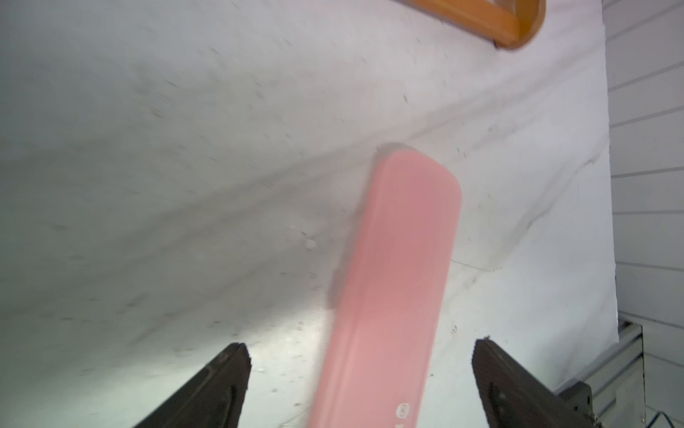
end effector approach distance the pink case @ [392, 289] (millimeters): 72
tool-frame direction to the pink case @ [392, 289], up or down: down
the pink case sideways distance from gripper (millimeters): right 29
